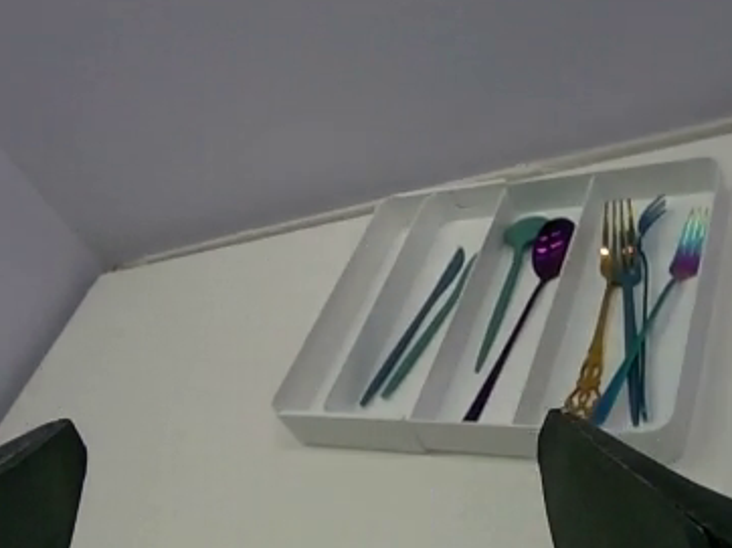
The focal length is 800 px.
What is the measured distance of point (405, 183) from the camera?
86.1 centimetres

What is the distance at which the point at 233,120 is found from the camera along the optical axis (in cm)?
86.5

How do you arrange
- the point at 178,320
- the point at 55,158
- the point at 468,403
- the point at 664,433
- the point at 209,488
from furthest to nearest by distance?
the point at 55,158 > the point at 178,320 > the point at 209,488 > the point at 468,403 > the point at 664,433

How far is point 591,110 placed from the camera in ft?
2.434

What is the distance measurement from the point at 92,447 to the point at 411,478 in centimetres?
37.6

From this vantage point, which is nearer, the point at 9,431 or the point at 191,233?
the point at 9,431

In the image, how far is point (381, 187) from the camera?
2.869 ft

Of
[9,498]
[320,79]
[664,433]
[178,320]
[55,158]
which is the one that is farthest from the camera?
[55,158]

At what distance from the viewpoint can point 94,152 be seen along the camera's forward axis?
95.5cm

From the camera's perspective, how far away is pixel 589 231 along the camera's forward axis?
0.662 metres

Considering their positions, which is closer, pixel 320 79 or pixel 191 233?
pixel 320 79

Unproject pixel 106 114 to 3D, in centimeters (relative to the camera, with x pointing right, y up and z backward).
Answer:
(-29.4, 18.0, -90.7)

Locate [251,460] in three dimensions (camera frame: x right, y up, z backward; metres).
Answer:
(-0.096, -0.157, -0.662)

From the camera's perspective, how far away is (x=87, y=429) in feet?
2.607

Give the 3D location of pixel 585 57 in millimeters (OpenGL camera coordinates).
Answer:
(188, 185, -708)

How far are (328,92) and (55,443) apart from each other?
2.315ft

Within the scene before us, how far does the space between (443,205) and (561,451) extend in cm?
64.6

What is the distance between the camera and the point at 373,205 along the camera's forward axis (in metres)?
0.865

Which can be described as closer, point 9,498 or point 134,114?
point 9,498

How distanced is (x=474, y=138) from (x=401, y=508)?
392 millimetres

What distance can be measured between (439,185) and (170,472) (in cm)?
39.8

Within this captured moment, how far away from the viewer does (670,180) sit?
652 millimetres

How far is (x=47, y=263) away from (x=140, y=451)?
1.263ft
